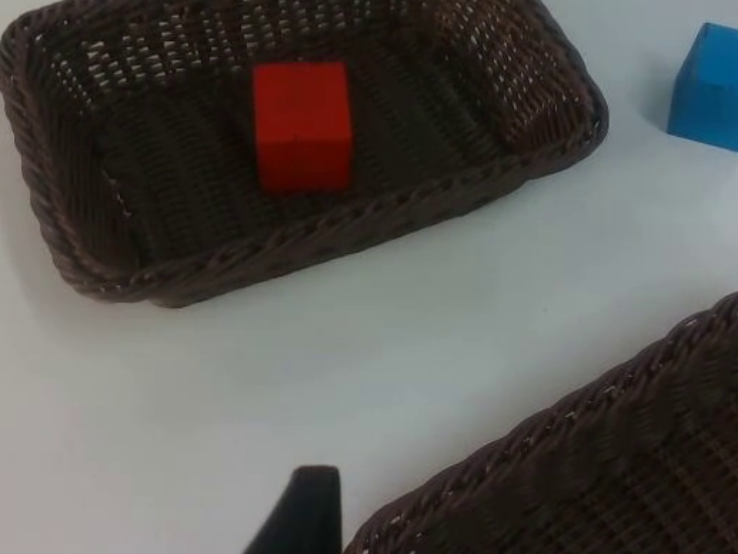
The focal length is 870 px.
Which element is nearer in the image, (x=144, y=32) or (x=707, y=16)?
(x=144, y=32)

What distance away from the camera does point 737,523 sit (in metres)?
0.417

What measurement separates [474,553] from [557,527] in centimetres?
4.4

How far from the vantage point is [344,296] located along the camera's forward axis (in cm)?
47.9

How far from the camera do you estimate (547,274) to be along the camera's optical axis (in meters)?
0.493

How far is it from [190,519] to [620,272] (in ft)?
0.877

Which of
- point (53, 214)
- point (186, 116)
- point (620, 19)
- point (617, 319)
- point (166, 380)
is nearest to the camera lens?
point (53, 214)

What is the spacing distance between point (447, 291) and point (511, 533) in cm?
13.8

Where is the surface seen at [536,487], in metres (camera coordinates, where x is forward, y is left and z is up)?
(0.393, -0.075, -0.094)

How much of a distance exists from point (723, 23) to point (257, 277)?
37.0cm

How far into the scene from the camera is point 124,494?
1.376ft

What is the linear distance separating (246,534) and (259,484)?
0.024 m

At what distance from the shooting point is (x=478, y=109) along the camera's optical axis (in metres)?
0.530

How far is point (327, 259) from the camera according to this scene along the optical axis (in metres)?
0.482

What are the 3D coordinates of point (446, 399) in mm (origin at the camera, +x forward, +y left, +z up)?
(452, -40, -63)

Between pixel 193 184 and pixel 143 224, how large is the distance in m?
0.037

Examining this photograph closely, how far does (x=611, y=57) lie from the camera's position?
57.9cm

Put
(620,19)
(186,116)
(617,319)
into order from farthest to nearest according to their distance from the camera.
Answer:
(620,19), (186,116), (617,319)

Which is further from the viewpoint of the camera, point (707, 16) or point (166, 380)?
point (707, 16)

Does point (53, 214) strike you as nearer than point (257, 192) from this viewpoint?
Yes

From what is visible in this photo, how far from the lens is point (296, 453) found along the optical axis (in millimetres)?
433

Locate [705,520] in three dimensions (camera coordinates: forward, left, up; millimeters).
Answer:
(417, -159, -115)

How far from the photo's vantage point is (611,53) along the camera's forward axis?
0.580 meters
